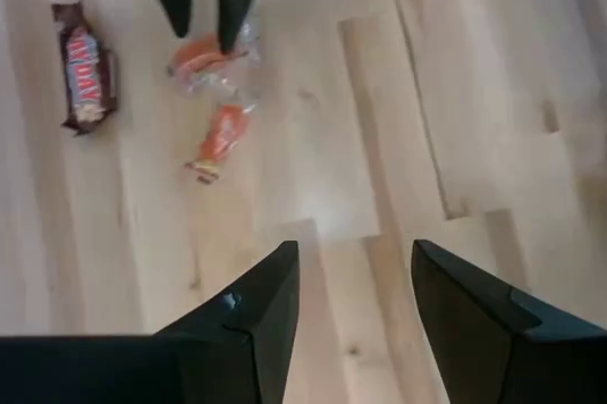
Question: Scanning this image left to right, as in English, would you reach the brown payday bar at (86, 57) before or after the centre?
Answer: before

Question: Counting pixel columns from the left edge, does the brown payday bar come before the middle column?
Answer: yes

